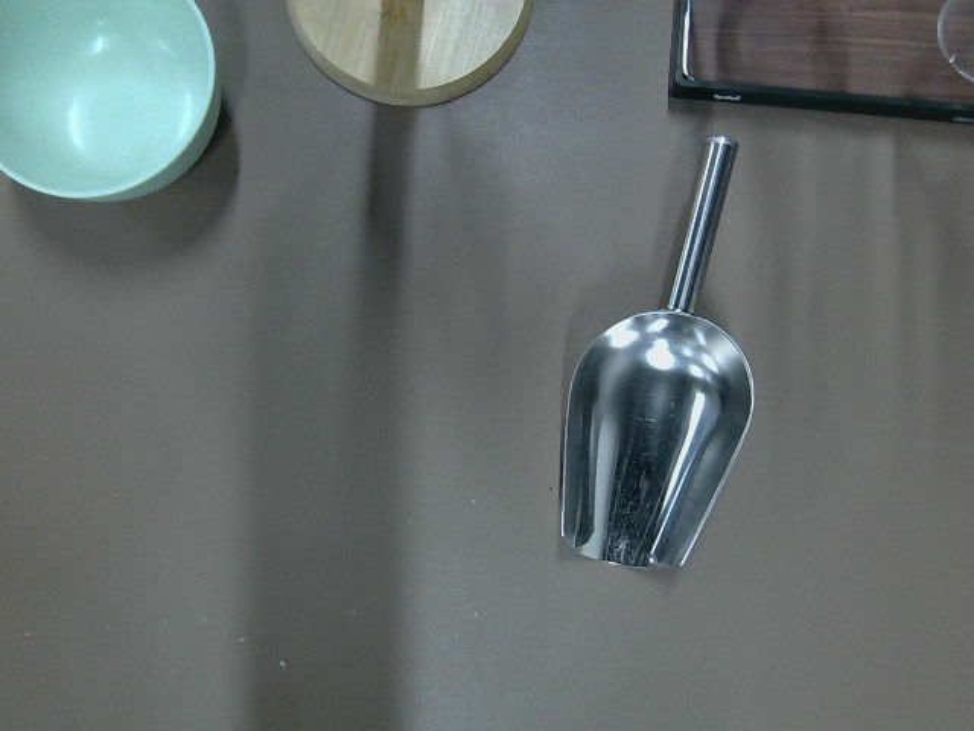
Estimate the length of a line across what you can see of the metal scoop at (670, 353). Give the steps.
Real span ≈ 8.3 cm
Edges: (610, 326), (752, 390)
Span in the image = sqrt((752 - 610)^2 + (390 - 326)^2) = 156 px
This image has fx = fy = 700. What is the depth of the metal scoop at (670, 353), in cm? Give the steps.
Distance = focal length * real span / span in the image = 700 * 8.3 / 156 = 37.2 cm
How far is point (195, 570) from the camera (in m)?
0.405
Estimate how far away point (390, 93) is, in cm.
41.6
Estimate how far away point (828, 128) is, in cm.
42.5
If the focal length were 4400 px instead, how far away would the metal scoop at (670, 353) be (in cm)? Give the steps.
Distance = focal length * real span / span in the image = 4400 * 8.3 / 156 = 234.1 cm
